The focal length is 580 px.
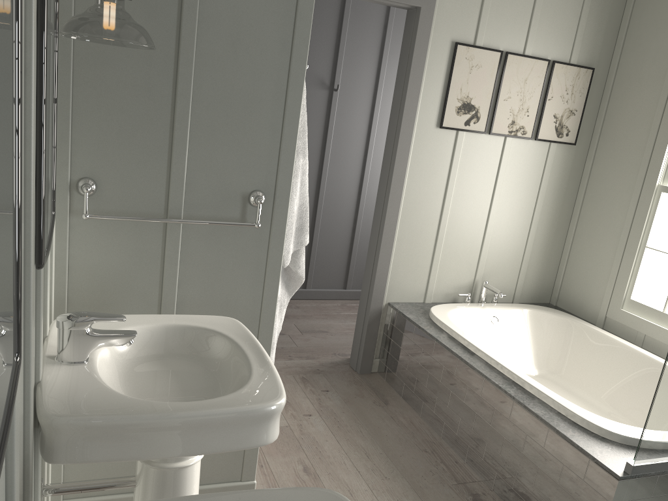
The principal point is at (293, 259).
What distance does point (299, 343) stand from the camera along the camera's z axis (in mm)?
3889

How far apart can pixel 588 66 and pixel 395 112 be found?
1.29 m

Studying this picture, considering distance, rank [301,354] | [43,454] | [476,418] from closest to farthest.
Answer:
[43,454] < [476,418] < [301,354]

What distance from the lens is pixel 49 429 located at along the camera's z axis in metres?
1.13

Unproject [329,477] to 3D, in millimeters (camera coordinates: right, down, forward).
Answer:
(157, 953, 2516)

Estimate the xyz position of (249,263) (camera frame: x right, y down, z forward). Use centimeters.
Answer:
(-15, 2, 202)

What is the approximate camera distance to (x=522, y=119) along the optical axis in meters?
3.41

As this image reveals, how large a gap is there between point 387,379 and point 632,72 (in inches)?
91.4

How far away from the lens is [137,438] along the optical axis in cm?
119

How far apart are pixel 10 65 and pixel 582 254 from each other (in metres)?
3.77

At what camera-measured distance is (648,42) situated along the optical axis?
329 centimetres

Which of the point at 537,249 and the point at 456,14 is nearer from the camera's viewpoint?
the point at 456,14

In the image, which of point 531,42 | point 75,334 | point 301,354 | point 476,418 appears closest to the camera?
point 75,334

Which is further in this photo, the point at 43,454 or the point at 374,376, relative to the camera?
the point at 374,376

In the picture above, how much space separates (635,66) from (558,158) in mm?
646

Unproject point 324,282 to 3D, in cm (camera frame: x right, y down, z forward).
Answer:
(26, 19, 481)

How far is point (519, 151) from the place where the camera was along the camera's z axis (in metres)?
3.49

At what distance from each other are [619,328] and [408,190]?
1.51 metres

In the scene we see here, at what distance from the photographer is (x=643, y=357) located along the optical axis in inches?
121

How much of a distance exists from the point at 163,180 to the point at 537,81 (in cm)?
252

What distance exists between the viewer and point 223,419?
1.24 metres

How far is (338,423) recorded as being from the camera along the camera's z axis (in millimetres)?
2958

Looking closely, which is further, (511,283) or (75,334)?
(511,283)
